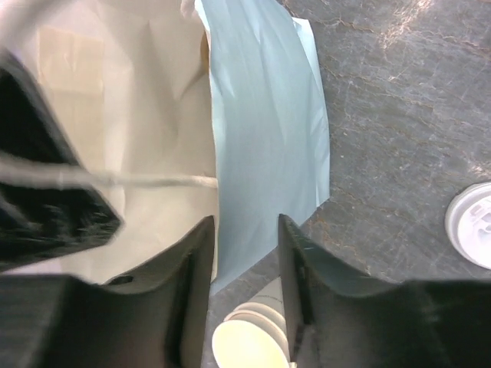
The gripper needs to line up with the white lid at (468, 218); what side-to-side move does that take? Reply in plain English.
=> Maybe 8.3 inches to the right.
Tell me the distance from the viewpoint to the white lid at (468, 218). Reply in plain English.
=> Close to 11.2 inches.
